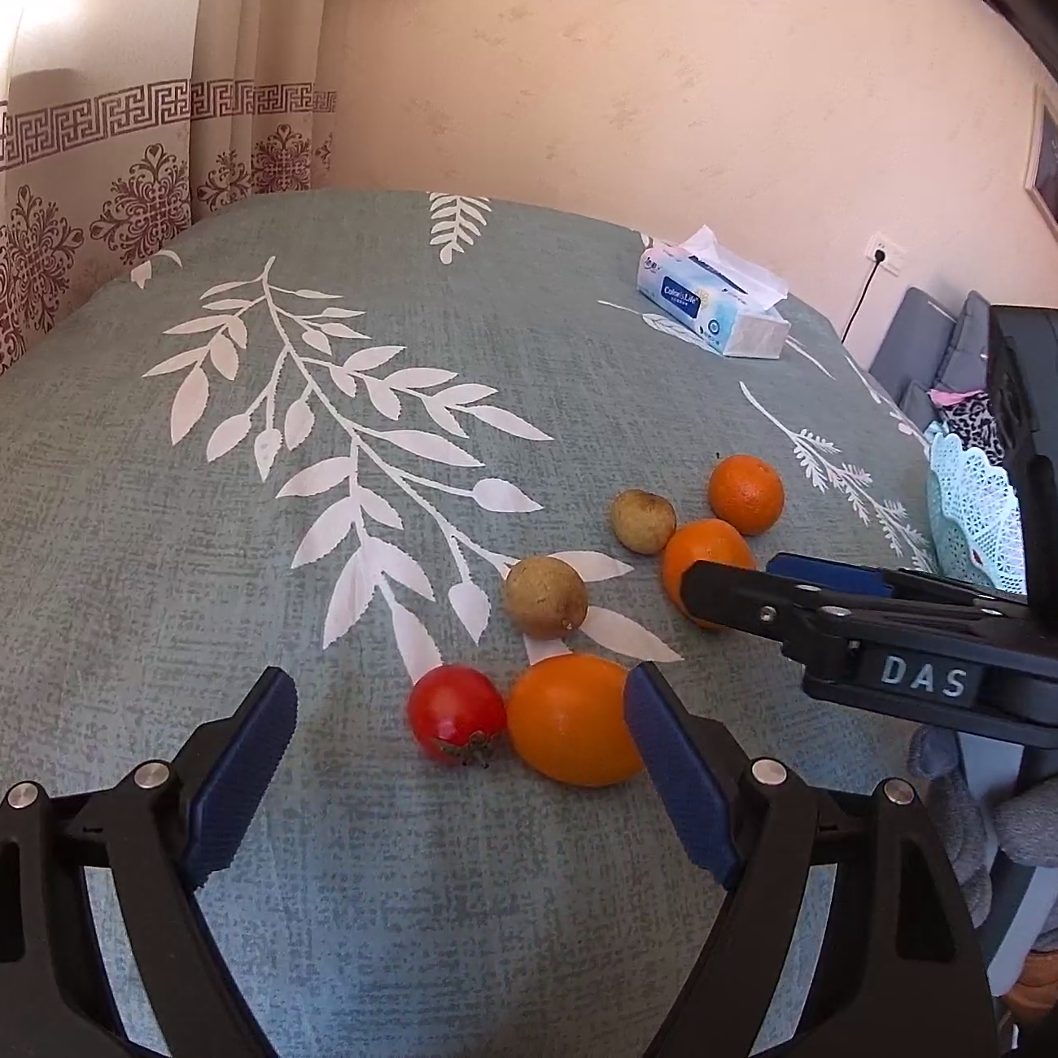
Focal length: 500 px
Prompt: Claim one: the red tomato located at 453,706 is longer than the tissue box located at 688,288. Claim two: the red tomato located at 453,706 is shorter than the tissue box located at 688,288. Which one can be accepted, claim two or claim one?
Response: Claim two

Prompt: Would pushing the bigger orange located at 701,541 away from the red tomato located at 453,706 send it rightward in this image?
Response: Yes

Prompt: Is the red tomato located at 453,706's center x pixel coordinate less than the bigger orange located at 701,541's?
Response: Yes

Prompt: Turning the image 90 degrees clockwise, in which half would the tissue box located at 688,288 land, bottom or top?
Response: Bottom

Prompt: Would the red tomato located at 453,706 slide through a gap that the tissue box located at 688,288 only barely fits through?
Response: Yes

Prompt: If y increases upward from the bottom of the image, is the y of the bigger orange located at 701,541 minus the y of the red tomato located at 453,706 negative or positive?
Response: Positive

